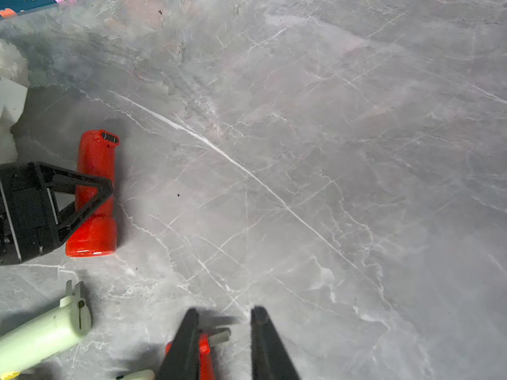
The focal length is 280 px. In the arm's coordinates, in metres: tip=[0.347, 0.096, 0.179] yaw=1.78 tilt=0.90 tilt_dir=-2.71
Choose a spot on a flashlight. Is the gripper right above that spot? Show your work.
Flashlight: pixel (93, 157)
Going straight down, the gripper lands at: (267, 305)
Gap right in the picture ≈ -0.168 m
Gap up in the picture ≈ 0.129 m
Picture right, in the arm's axes = (cos(yaw), sin(yaw)) = (cos(1.78), sin(1.78)) = (-0.208, 0.978)
Picture up, in the arm's axes = (-sin(yaw), cos(yaw)) = (-0.978, -0.208)
Move = gap right × picture right + gap up × picture up = -0.168 × (-0.208, 0.978) + 0.129 × (-0.978, -0.208) = (-0.091, -0.191) m
Goal = tip + move = (0.347, 0.096) + (-0.091, -0.191) = (0.256, -0.095) m
Length of the move = √((-0.091)² + (-0.191)²) = 0.212 m
Lined up (within 0.02 m)? 0.212 ≥ 0.02, so no
